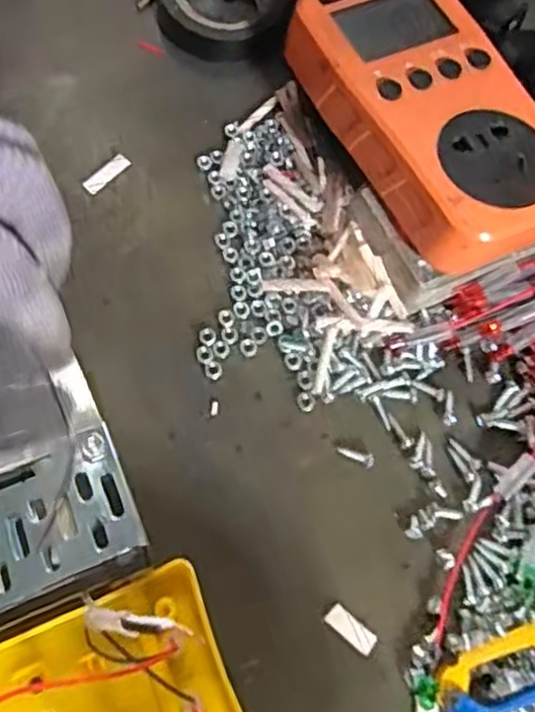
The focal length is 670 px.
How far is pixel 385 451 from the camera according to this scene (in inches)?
10.93

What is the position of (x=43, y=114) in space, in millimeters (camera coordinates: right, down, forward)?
(-106, -114, 295)

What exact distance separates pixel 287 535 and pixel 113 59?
230mm

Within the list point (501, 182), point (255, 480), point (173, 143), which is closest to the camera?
point (501, 182)

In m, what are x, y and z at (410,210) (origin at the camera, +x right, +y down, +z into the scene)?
(0.052, -0.055, 0.252)

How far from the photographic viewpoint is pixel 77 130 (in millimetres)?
294

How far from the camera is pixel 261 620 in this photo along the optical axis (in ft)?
0.839

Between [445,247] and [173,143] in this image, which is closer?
[445,247]

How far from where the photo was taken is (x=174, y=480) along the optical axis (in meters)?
0.265

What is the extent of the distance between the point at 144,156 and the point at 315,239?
87 millimetres

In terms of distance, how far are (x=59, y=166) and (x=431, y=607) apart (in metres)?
0.231

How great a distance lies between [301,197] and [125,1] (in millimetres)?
144

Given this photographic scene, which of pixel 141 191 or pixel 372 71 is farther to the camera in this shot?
pixel 141 191

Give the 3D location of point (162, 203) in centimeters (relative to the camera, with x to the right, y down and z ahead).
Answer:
(-4.7, -6.9, 29.2)

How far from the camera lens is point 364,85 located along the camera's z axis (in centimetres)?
24.7

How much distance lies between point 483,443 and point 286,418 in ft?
0.253

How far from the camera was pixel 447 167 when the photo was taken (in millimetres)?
239

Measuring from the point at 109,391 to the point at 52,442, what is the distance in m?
0.037

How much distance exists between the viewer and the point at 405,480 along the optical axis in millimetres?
276

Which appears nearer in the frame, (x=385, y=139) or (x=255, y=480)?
(x=385, y=139)

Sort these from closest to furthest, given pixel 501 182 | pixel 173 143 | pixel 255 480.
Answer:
pixel 501 182
pixel 255 480
pixel 173 143

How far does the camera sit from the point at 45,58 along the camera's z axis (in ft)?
0.982

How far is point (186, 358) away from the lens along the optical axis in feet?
0.893
